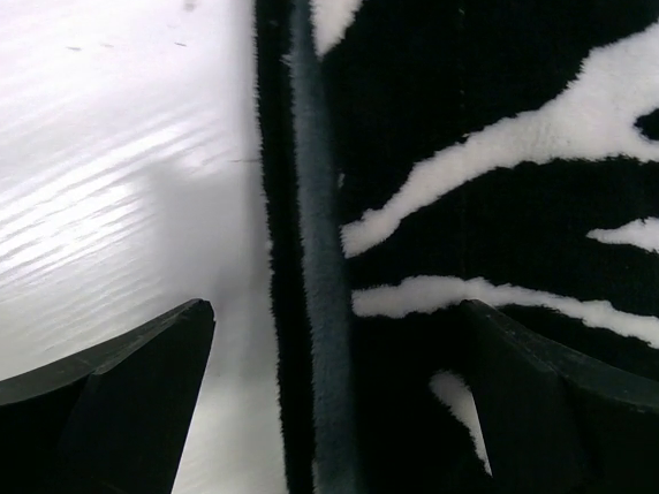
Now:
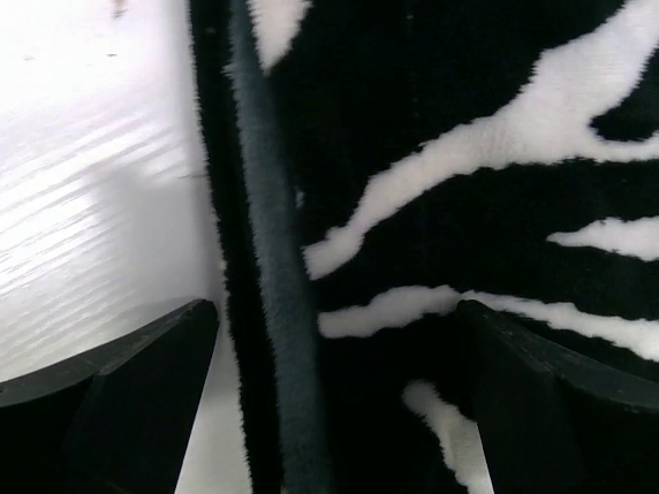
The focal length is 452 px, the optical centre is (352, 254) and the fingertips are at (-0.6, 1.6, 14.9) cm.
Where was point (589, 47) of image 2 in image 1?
[639, 47]
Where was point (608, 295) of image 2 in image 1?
[646, 294]
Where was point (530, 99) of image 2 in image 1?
[577, 96]
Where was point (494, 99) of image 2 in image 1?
[541, 94]
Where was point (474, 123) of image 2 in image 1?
[519, 117]
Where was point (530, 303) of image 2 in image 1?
[565, 300]
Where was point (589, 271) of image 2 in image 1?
[628, 269]
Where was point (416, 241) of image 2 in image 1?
[454, 230]
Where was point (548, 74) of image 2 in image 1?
[596, 72]
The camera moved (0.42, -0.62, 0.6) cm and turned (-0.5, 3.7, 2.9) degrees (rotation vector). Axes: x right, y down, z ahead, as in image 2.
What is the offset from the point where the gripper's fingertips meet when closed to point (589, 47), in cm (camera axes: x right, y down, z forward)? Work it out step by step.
In image 1: (639, 47)
Lens distortion: small, but there's too little parallax to triangulate reliably
Depth by eye ≈ 13.4 cm
Right of the camera = (x − centre x) × depth ÷ focal length = (589 − 352) × 13.4 ÷ 452 = 7.0 cm
Down from the camera = (y − centre y) × depth ÷ focal length = (47 − 254) × 13.4 ÷ 452 = -6.1 cm
From the fingertips = (right, down, depth) − fingertips = (7.0, -6.1, 13.4) − (-0.6, 1.6, 14.9) = (7.6, -7.7, -1.5) cm
Would closing now pinch that exact spot? no
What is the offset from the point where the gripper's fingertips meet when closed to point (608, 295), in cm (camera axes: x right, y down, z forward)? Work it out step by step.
In image 1: (646, 294)
Lens distortion: small
With the camera's turn undone = (646, 294) rotated by (0.5, -3.7, -2.9) degrees = (607, 275)
Disparity in y = 275 − 295 = -20 px
Pixels from centre = 275 − 254 = 21 px
Depth = (focal length × move down − pixels from centre × move ahead) ÷ disparity = (452 × (-0.62) − 21 × 0.6) ÷ (-20) = (-280.24 − 12.6) ÷ (-20) = -292.84 ÷ (-20) = 14.6 cm
Right of the camera = (x − centre x) × depth ÷ focal length = (608 − 352) × 14.6 ÷ 452 = 8.3 cm
Down from the camera = (y − centre y) × depth ÷ focal length = (295 − 254) × 14.6 ÷ 452 = 1.3 cm
From the fingertips = (right, down, depth) − fingertips = (8.3, 1.3, 14.6) − (-0.6, 1.6, 14.9) = (8.9, -0.3, -0.3) cm
Would closing now pinch that exact spot? no
